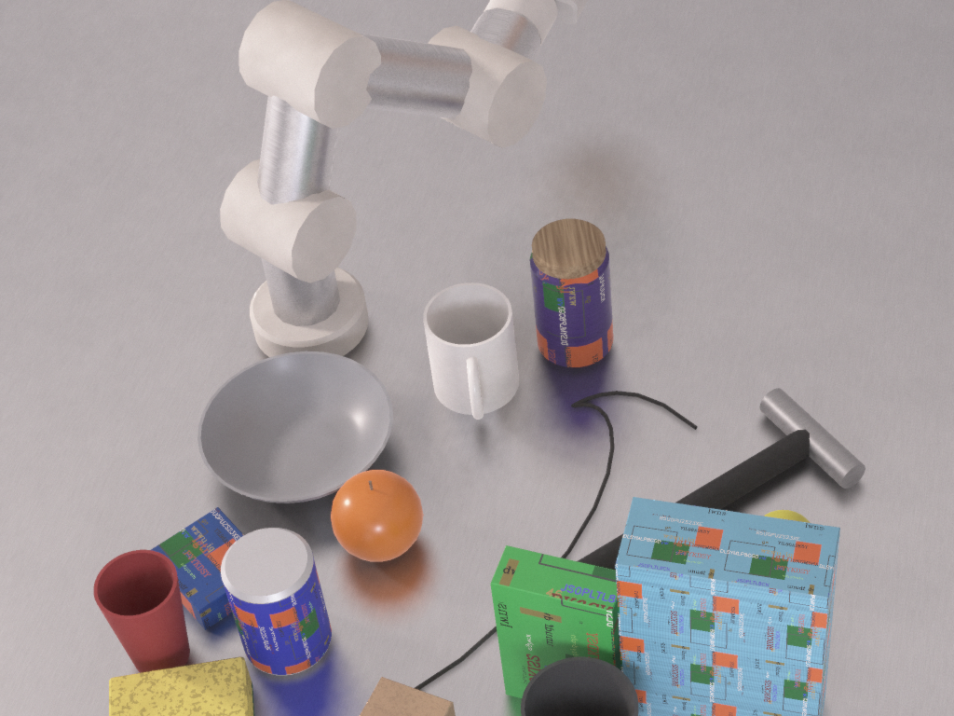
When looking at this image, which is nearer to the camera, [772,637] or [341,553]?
[772,637]

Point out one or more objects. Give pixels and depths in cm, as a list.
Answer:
- hammer [765,464]: 162.4 cm

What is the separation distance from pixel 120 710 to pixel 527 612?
1.115ft

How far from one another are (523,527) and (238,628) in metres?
0.27

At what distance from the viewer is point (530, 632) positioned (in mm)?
1437

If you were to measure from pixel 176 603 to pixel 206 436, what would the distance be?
0.729ft

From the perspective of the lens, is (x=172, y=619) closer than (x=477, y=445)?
Yes

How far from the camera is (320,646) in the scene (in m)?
1.54

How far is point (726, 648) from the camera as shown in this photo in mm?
1365

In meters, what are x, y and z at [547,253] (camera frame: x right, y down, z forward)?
(0.062, -0.093, 1.668)

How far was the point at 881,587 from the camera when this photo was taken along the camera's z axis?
155.6 centimetres

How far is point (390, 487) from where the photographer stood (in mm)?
1583

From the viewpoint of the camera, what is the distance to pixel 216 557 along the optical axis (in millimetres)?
1602

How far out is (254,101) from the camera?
6.749 ft

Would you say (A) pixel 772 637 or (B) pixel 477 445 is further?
(B) pixel 477 445

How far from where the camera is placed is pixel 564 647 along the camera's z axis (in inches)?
56.54

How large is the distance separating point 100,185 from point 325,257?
394 millimetres

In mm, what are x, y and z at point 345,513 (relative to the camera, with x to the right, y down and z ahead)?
(-110, 130, 1578)
